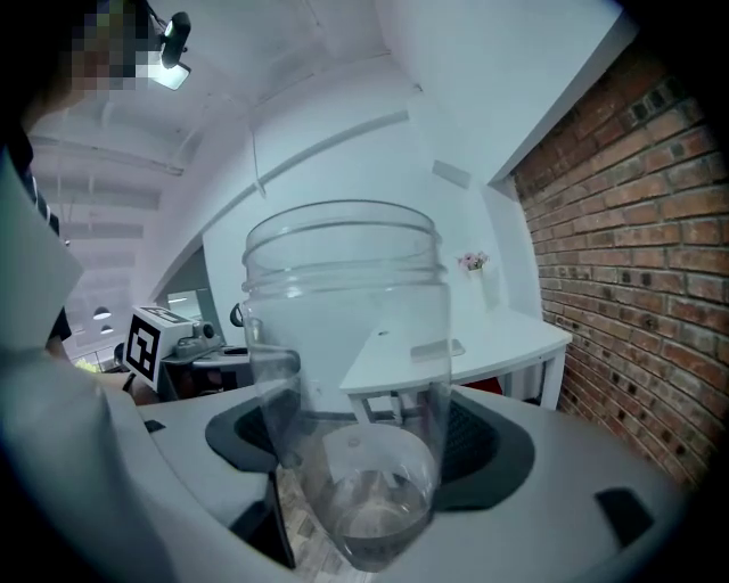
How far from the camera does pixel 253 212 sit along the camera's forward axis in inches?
48.48

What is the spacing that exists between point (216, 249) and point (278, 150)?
1128 mm

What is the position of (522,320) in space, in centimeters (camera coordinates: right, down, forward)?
(67.5, 11.6, 57.9)

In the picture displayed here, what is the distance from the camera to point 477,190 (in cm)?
73.0

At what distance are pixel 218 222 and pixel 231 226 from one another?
0.875 feet

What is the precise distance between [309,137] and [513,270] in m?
1.594

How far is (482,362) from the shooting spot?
44.5cm

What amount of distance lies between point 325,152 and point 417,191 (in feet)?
2.424

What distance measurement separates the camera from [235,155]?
1164 millimetres

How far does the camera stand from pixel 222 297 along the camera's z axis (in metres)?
1.462

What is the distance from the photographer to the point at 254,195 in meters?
1.211

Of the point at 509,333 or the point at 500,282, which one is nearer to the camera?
the point at 509,333

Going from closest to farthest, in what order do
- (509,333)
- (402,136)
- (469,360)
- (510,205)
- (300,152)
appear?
1. (469,360)
2. (509,333)
3. (510,205)
4. (402,136)
5. (300,152)

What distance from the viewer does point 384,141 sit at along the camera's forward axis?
92.3 cm

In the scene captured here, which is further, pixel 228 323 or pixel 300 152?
pixel 228 323

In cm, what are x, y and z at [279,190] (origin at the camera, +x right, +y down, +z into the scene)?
(-66.3, -80.4, 114.6)

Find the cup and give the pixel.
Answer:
(347,343)

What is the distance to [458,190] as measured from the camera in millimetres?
868
